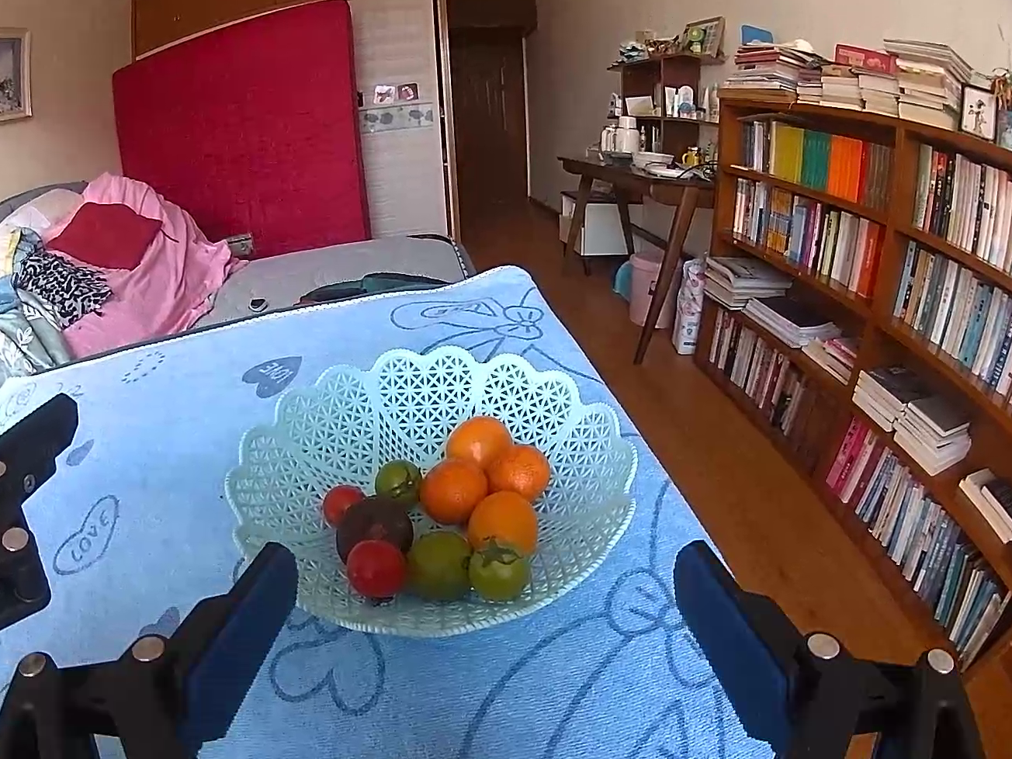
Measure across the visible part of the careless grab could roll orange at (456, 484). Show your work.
True size ≈ 3.7 cm
Edges: (432, 518), (472, 463)
Size in the image = √((472 - 432)² + (518 - 463)²) = 68 px
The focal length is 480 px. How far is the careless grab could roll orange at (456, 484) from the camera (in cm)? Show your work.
Depth = focal length · true size / size in the image = 480 · 3.7 / 68 = 26.1 cm
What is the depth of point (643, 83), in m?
2.055
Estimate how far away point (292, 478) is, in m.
0.269
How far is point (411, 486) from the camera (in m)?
0.266
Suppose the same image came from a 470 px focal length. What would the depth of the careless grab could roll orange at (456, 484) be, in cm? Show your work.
Depth = focal length · true size / size in the image = 470 · 3.7 / 68 = 25.6 cm
